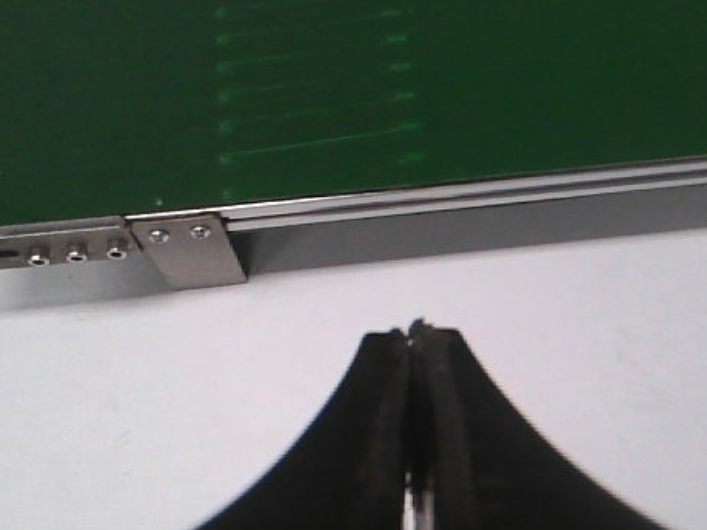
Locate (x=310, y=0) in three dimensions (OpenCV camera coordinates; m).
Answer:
(-0.019, -0.118, 0.335)

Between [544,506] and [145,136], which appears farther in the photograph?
[145,136]

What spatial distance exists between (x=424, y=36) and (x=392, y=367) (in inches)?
10.04

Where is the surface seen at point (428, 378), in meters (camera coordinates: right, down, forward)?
(0.009, 0.014, 0.096)

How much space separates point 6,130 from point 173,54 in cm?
7.2

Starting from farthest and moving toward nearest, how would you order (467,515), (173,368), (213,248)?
(173,368) > (213,248) > (467,515)

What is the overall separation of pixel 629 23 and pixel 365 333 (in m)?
0.181

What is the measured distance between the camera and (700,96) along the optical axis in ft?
1.006

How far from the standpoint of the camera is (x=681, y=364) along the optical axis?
33.7cm

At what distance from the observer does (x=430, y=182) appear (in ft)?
0.971

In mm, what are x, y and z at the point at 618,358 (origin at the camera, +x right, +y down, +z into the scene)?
(119, 42, 339)

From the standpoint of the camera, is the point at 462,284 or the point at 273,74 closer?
the point at 273,74

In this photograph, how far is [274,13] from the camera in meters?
0.333

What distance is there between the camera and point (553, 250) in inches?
14.22

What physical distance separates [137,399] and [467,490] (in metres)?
0.292

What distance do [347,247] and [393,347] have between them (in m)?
0.262

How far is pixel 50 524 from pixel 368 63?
227mm

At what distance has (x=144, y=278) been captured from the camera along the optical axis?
1.190ft

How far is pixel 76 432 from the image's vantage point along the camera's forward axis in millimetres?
337

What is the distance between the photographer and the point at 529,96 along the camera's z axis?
31.0 centimetres

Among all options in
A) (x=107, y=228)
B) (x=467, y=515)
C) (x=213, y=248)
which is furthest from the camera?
(x=213, y=248)

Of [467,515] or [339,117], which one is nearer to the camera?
[467,515]

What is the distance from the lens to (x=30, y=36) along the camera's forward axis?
0.333 metres
